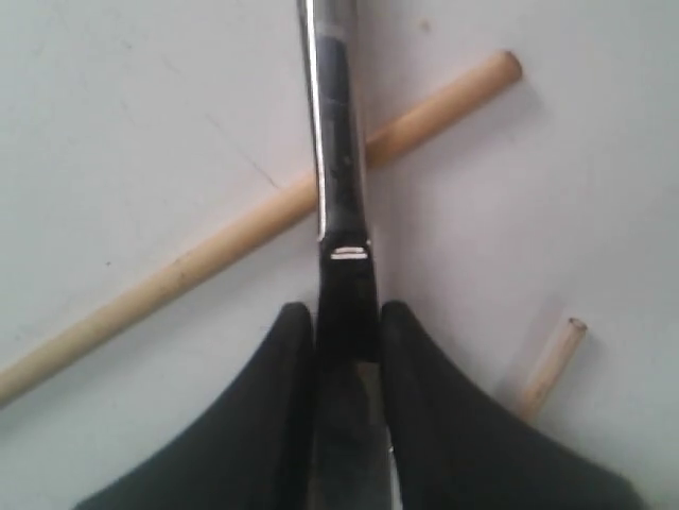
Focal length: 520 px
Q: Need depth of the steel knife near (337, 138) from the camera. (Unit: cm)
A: 10.7 centimetres
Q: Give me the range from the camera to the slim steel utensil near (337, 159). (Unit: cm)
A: 10.8 centimetres
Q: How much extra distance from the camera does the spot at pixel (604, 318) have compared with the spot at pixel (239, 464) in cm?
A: 6.3 centimetres
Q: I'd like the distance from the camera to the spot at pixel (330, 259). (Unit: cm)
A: 11.0 centimetres
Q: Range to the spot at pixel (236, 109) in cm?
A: 11.3 centimetres
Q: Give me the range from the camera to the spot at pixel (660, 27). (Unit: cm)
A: 10.9 centimetres
